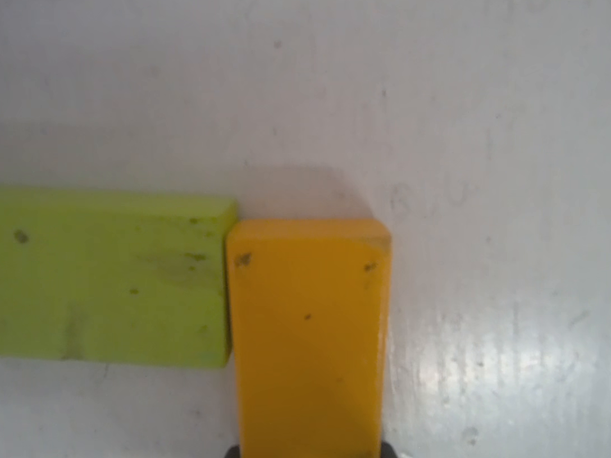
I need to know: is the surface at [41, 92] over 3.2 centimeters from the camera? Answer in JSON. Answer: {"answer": true}
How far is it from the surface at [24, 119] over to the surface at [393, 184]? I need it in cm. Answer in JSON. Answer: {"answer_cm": 7.4}
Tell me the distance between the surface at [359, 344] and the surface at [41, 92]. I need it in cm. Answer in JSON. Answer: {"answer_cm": 7.5}
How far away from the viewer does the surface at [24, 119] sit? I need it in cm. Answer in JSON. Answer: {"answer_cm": 7.3}
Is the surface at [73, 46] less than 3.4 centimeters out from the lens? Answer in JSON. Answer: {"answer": false}
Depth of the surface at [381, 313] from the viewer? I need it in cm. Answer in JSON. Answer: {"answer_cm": 6.7}
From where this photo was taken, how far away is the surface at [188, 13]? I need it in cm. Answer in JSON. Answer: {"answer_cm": 6.9}
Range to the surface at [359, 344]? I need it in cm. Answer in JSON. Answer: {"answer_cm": 6.8}
